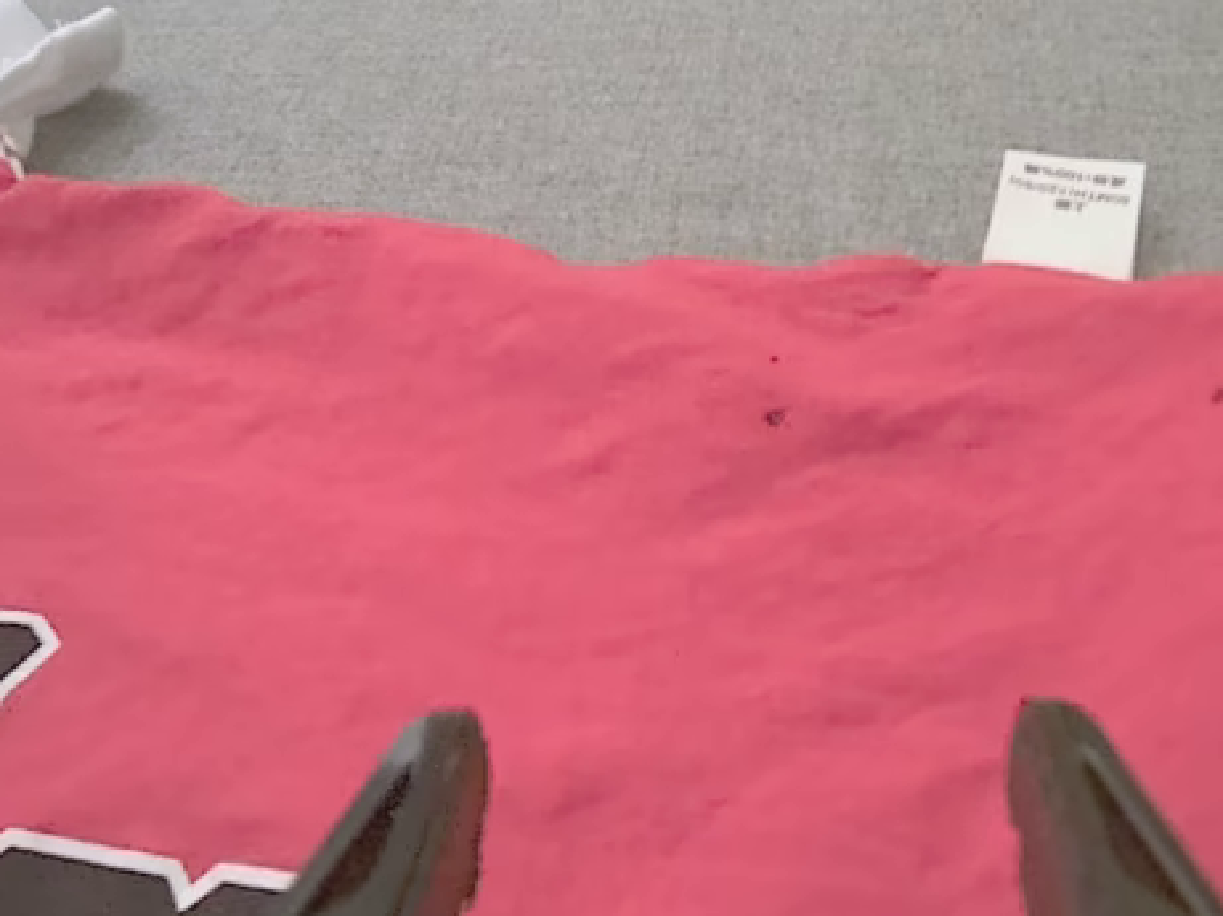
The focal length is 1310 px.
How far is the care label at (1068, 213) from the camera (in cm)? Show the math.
Actual size ~ 2.6 cm
Edges: (994, 204), (1139, 223)
Apparent size = sqrt((1139 - 994)**2 + (223 - 204)**2) = 146 px
Depth = focal length * actual size / apparent size = 1310 * 2.6 / 146 = 23.3 cm
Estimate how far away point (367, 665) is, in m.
0.185
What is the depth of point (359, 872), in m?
0.087
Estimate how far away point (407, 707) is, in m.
0.180
